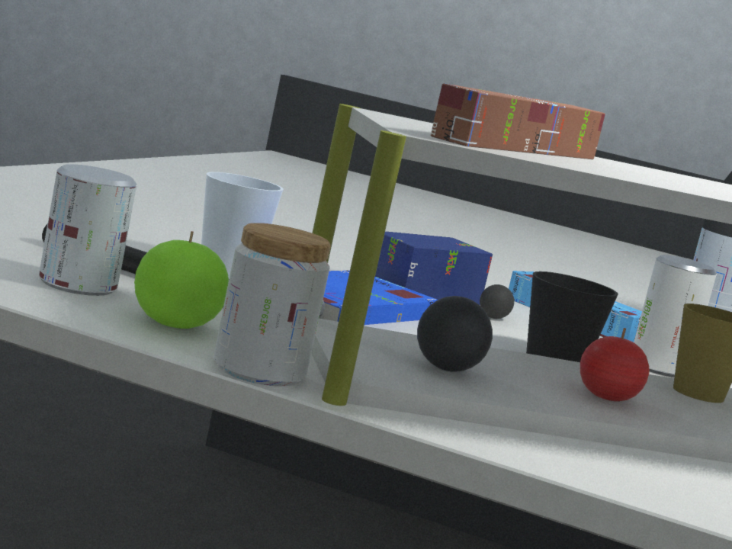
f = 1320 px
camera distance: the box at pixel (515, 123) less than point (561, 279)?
yes

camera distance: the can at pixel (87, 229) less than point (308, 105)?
yes

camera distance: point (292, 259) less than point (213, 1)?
yes

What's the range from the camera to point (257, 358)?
105.1 centimetres

